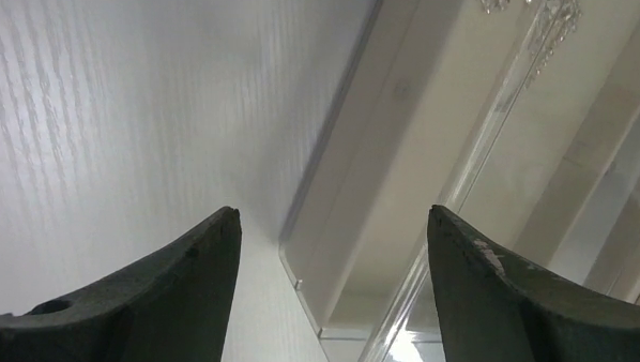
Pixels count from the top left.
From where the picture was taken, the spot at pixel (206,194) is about 23.9 cm away.
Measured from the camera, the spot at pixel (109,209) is 22.5 cm away.
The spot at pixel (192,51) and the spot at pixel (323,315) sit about 12.9 cm from each other.
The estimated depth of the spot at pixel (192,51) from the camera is 20.4 cm.
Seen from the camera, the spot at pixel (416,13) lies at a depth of 19.6 cm.
